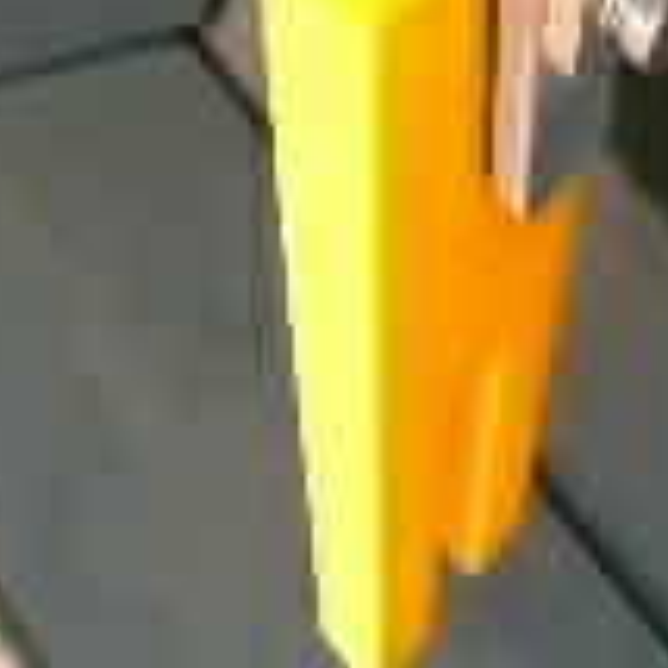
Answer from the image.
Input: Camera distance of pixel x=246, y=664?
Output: 43.3 cm
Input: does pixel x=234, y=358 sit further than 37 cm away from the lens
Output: yes
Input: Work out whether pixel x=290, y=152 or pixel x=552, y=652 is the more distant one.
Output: pixel x=552, y=652
